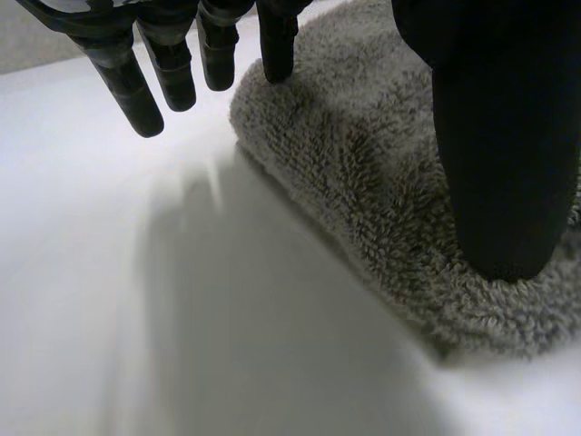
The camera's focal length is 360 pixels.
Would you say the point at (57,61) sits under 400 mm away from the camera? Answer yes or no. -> no
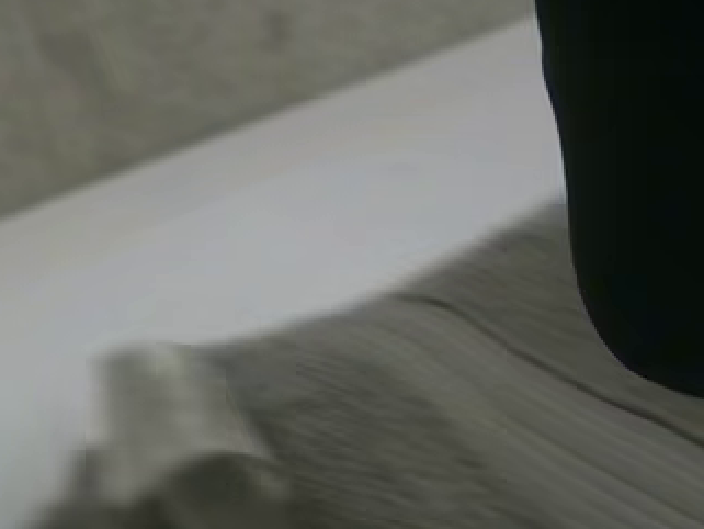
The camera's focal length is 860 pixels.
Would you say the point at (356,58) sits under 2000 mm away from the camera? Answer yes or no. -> yes
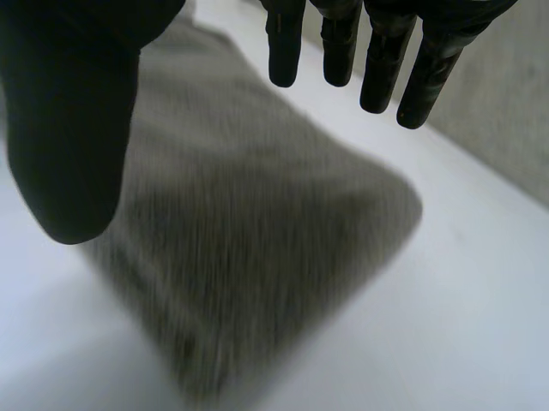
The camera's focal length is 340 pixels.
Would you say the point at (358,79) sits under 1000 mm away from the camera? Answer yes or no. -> yes
